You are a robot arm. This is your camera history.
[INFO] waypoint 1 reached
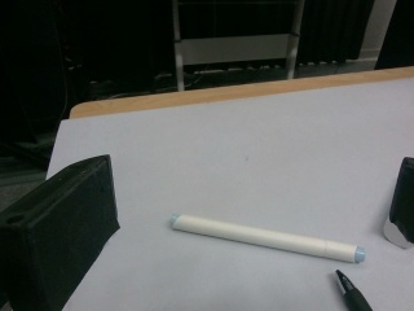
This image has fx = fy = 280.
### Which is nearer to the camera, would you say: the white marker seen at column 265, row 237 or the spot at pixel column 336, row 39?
white marker seen at column 265, row 237

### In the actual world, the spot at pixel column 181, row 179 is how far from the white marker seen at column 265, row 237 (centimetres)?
11

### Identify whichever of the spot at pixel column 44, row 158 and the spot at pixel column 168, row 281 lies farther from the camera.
spot at pixel column 44, row 158

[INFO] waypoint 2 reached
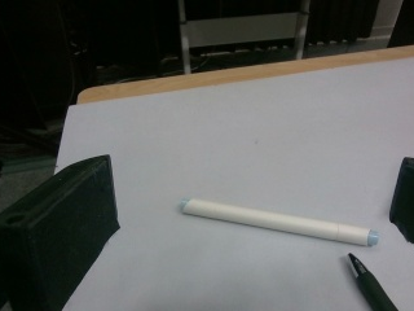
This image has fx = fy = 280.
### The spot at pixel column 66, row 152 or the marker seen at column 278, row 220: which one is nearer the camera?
marker seen at column 278, row 220

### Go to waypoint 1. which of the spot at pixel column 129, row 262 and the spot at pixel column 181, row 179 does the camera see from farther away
spot at pixel column 181, row 179

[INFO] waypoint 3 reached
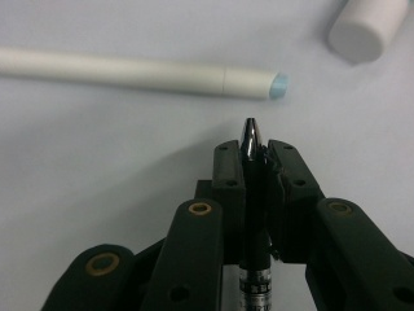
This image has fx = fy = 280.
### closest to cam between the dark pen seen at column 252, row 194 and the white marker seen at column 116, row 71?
dark pen

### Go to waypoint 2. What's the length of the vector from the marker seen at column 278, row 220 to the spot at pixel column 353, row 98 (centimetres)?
25

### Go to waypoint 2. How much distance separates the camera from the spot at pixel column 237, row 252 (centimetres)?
20

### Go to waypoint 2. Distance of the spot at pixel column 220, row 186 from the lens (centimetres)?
25

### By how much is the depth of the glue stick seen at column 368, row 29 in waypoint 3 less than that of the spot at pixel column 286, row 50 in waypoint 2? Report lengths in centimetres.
206

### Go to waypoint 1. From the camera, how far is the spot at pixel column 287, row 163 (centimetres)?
30

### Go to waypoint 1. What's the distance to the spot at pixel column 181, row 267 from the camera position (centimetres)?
20

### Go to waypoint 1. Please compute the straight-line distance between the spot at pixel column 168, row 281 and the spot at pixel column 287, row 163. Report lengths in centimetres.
17

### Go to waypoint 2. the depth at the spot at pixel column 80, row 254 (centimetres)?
7

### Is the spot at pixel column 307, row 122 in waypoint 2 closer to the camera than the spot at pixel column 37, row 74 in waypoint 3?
Nope.

